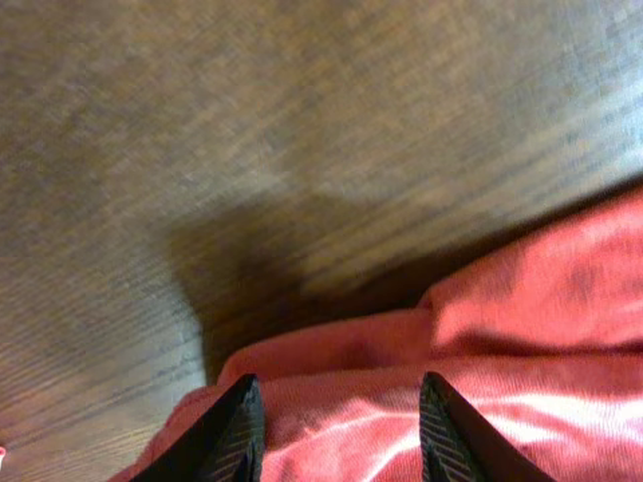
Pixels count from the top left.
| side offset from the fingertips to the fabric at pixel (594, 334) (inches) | 2.4 right |
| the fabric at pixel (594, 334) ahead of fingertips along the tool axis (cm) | 1.4 |
